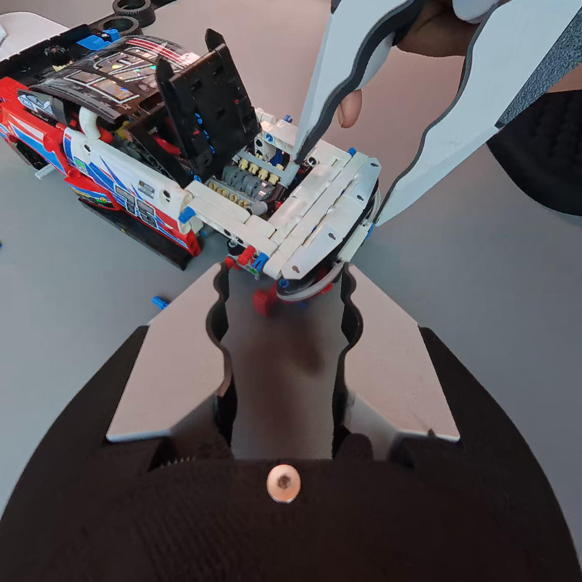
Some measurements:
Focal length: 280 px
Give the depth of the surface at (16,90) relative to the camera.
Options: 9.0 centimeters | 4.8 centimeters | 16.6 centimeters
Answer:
16.6 centimeters
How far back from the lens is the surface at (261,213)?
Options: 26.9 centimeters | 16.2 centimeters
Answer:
16.2 centimeters
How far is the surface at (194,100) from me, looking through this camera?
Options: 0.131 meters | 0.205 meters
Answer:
0.131 meters
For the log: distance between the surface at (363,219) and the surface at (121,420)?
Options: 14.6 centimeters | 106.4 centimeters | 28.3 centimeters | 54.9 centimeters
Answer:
14.6 centimeters
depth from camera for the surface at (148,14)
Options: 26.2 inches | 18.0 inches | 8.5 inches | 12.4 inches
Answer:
12.4 inches
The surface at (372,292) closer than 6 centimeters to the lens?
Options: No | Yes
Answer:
No
